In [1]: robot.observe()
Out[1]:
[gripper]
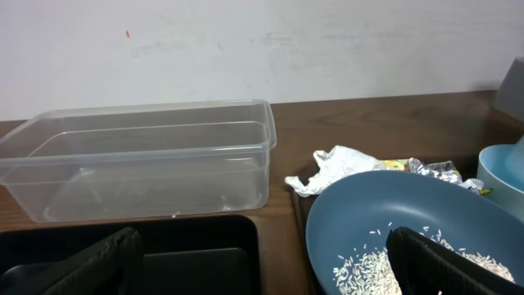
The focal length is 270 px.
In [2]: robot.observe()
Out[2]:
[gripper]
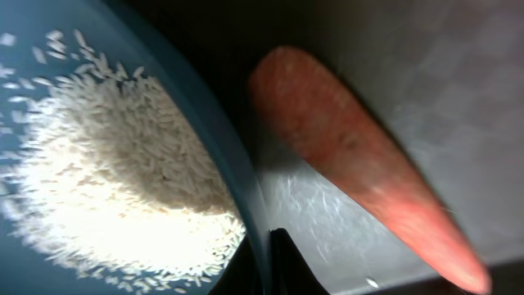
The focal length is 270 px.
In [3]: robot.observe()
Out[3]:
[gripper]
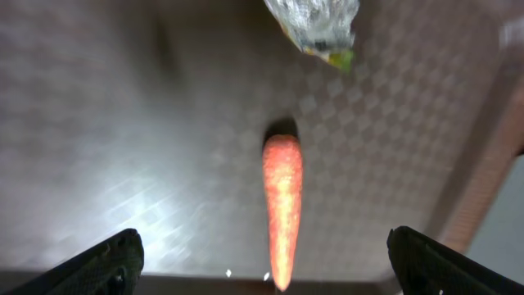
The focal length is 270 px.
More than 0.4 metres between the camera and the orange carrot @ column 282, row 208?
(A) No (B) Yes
(A) No
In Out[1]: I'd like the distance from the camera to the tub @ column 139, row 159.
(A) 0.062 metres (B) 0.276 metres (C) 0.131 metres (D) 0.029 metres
(B) 0.276 metres
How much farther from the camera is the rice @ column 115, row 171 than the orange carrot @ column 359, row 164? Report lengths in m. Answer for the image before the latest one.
0.022 metres
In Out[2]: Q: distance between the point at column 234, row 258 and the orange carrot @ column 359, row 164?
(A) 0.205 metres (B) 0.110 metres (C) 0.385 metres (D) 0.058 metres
(D) 0.058 metres
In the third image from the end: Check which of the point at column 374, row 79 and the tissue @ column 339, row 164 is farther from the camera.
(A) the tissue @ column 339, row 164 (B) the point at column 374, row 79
(B) the point at column 374, row 79
